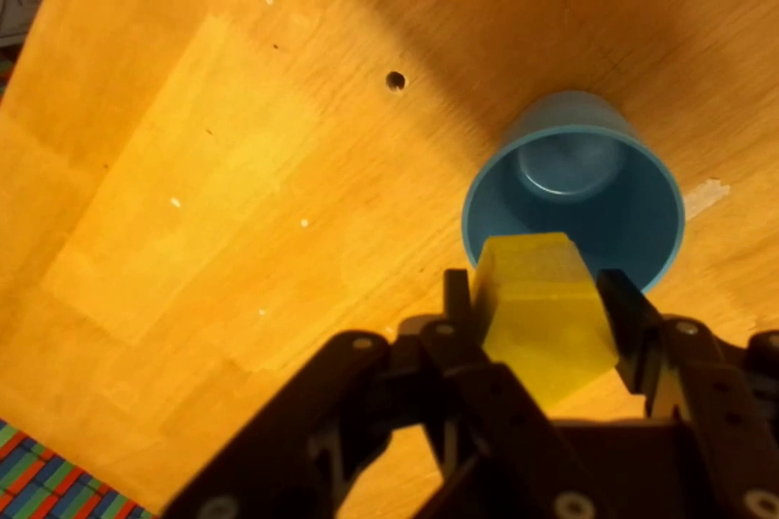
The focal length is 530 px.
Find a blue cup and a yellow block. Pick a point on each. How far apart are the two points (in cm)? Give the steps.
Blue cup: pixel (573, 181), depth ≈ 25.4 cm
Yellow block: pixel (538, 307), depth ≈ 13.4 cm
Difference in the image plane ≈ 6.3 cm
Depth difference = 25.4 - 13.4 = 12.0 cm
Distance = √(difference in the image plane² + depth difference²) = √(6.3² + 12.0²) = 13.6 cm
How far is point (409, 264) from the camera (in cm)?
30.5
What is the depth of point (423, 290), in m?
0.313
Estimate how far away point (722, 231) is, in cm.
25.9
